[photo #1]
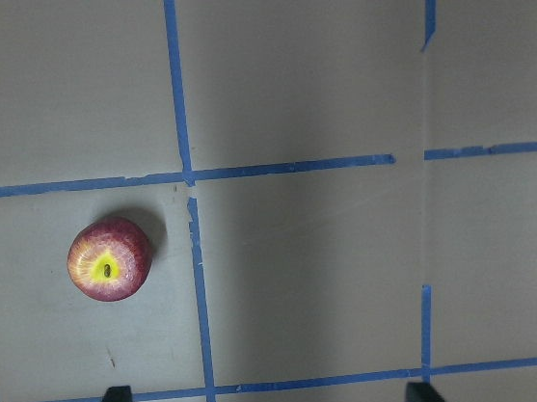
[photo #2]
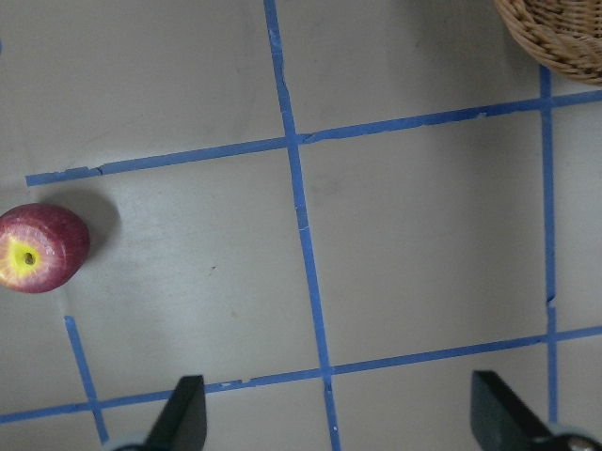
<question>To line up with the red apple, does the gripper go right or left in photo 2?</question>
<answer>left</answer>
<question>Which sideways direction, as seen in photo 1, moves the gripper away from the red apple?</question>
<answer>right</answer>
